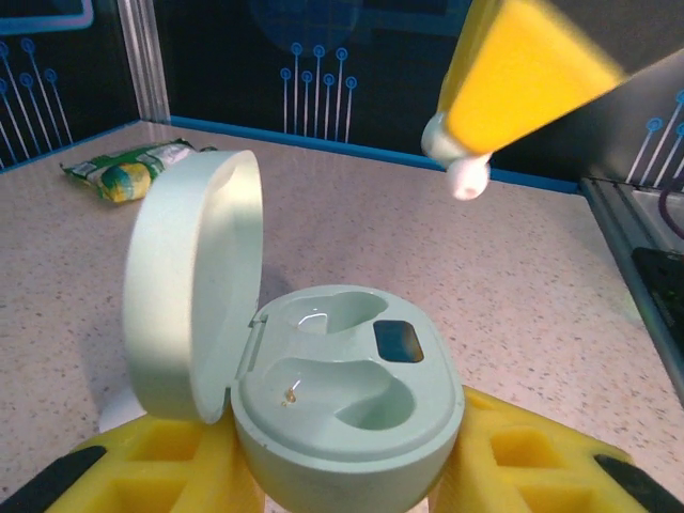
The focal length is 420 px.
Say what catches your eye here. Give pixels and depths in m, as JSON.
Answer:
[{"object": "earbud", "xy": [468, 175], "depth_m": 0.122}, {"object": "mint-green charging case", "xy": [342, 397], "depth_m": 0.069}]

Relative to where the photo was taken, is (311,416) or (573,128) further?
(573,128)

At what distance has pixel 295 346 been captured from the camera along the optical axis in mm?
77

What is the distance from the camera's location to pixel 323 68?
25.46 inches

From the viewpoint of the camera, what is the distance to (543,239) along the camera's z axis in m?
0.449

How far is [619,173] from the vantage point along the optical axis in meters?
0.598

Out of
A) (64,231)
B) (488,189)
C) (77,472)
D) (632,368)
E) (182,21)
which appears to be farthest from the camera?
(182,21)

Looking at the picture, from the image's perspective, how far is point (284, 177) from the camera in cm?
54.4

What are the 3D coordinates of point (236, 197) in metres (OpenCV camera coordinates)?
(-0.022, -0.012, 0.088)

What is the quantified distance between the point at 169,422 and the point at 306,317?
38 millimetres

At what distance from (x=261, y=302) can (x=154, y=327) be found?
0.290m

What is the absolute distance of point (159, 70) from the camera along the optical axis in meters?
0.717

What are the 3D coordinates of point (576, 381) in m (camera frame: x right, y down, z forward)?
(0.163, 0.087, 0.287)

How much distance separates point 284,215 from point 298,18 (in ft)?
1.150

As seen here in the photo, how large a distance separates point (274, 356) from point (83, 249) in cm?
38.2

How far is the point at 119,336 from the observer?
0.966 ft

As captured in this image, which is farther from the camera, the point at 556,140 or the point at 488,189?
the point at 556,140

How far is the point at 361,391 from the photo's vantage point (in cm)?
6.9
